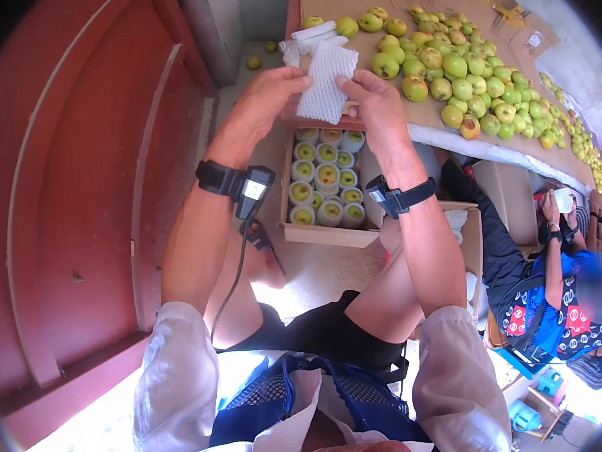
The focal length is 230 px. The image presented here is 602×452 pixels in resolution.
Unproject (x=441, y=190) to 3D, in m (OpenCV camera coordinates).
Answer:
(0.565, -0.148, 0.797)

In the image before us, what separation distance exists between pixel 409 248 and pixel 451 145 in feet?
1.06

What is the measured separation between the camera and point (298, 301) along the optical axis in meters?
0.79

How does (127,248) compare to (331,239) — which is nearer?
(127,248)

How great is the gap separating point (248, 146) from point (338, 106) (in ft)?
0.48

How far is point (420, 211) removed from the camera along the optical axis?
270 millimetres

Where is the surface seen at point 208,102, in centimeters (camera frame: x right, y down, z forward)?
(-37.4, -50.5, 78.7)

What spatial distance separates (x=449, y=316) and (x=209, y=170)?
0.36 metres

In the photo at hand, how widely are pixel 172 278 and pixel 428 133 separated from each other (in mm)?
552

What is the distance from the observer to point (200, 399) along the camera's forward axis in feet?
0.58

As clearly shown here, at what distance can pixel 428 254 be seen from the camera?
0.28 metres

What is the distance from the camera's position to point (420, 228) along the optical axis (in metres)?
0.28

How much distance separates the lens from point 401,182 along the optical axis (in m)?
0.27

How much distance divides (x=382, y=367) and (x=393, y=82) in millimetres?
652

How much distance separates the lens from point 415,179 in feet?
0.85

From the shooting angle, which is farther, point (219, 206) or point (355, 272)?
point (355, 272)

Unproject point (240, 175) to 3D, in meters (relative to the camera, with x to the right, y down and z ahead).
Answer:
(-0.074, -0.063, 0.274)

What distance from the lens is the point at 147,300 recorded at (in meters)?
0.40

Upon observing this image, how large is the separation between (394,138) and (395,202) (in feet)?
0.28

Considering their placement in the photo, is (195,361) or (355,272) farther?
(355,272)

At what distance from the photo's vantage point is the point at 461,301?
0.26 metres

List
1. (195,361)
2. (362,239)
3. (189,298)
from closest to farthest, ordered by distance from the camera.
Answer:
(195,361), (189,298), (362,239)

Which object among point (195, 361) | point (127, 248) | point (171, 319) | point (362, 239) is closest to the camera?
point (195, 361)
